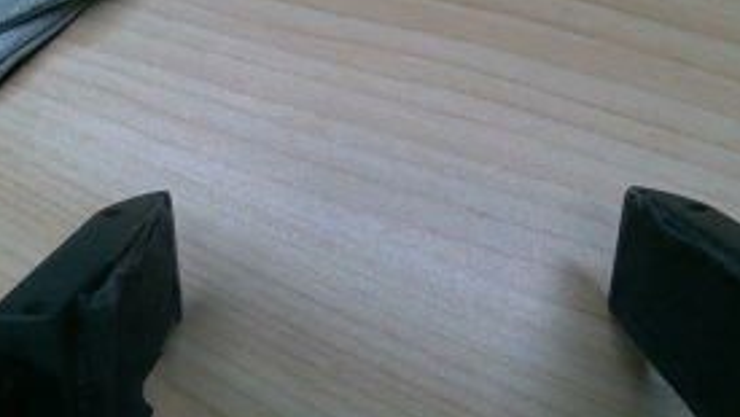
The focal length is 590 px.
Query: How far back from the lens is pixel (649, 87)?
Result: About 5.1 inches from the camera.
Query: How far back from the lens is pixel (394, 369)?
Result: About 4.0 inches from the camera.
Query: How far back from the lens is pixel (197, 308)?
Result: About 4.1 inches from the camera.
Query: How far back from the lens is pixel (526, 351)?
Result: About 4.1 inches from the camera.
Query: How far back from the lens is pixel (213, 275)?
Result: About 4.2 inches from the camera.
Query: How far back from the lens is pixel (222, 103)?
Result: About 4.9 inches from the camera.
